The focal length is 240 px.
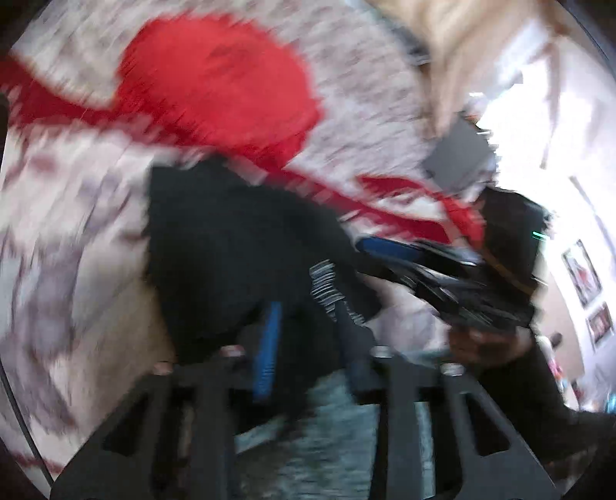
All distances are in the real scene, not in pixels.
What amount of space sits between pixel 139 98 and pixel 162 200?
211 mm

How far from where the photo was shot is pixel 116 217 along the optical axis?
15.1 centimetres

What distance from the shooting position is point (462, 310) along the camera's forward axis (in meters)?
0.13

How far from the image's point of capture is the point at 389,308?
342mm

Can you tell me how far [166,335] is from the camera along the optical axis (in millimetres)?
138

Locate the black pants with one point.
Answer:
[239, 239]

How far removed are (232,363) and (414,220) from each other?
655mm

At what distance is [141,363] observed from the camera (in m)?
0.12

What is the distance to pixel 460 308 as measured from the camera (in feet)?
0.41

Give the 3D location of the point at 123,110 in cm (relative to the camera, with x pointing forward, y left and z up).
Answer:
(21.9, 26.1, 20.4)

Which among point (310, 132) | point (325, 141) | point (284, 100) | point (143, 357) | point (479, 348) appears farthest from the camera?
point (325, 141)

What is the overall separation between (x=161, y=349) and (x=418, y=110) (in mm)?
1081

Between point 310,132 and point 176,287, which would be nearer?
point 176,287

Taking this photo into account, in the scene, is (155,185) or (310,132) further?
(310,132)

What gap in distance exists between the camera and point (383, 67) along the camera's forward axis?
583 millimetres

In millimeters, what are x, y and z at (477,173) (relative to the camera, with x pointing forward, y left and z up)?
(1050, -994, 452)

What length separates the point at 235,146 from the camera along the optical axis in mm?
329

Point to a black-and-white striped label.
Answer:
(327, 285)

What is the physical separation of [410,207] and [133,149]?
2.371 feet
